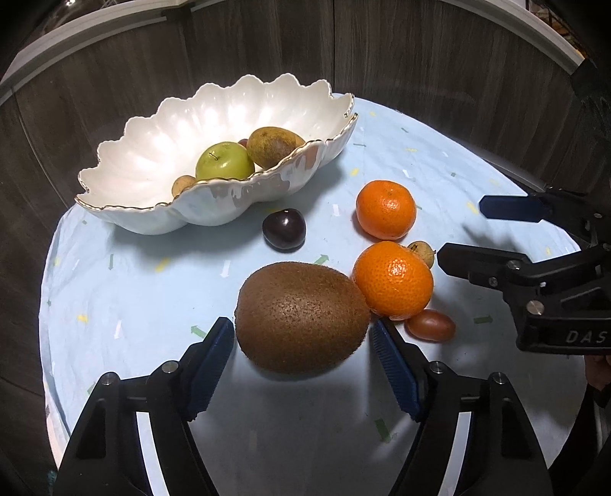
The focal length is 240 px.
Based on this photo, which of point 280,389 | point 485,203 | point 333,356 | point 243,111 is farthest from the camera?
point 243,111

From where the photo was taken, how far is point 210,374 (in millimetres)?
81

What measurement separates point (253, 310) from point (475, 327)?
0.453 feet

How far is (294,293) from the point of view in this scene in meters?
0.09

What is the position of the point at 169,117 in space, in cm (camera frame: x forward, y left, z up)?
(24.0, 18.3, 19.5)

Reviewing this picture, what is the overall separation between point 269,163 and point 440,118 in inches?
17.55

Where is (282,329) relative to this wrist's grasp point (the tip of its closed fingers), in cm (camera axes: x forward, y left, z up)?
(-4.6, 0.7, 0.9)

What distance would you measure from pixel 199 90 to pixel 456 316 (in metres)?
0.40

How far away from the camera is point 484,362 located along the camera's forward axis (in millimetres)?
104

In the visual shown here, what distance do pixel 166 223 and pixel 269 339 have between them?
10.2cm

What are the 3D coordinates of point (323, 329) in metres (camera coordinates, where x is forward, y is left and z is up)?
(0.086, -0.008, -0.027)

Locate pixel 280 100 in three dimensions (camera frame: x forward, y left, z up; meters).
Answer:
(0.256, 0.029, 0.210)

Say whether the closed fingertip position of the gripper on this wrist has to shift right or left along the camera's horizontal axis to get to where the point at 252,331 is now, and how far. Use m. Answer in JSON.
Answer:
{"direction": "left", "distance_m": 0.019}

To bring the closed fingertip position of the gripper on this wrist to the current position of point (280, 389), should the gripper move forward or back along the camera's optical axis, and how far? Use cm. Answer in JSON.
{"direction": "back", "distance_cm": 2.1}

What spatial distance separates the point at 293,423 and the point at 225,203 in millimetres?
123

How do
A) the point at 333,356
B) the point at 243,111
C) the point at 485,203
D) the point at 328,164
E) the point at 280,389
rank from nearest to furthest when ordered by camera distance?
the point at 333,356 → the point at 280,389 → the point at 485,203 → the point at 328,164 → the point at 243,111

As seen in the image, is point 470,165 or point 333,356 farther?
point 470,165

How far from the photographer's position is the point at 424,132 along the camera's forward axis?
10.53 inches

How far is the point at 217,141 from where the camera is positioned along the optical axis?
0.26m

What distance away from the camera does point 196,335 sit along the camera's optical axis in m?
0.13

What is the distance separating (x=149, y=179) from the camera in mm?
215

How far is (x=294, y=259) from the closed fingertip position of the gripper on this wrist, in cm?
4.5

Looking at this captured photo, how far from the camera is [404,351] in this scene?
0.272ft

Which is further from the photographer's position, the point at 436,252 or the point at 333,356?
the point at 436,252

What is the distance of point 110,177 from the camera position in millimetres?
172

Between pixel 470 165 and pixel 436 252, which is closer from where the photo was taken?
pixel 436 252

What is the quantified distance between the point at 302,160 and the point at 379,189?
0.06 m
